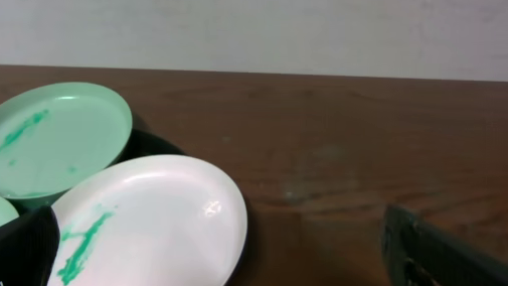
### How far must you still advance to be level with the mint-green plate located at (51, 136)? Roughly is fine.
29 cm

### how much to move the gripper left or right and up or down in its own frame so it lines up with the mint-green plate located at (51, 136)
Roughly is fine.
Left by 20 cm, then down by 12 cm

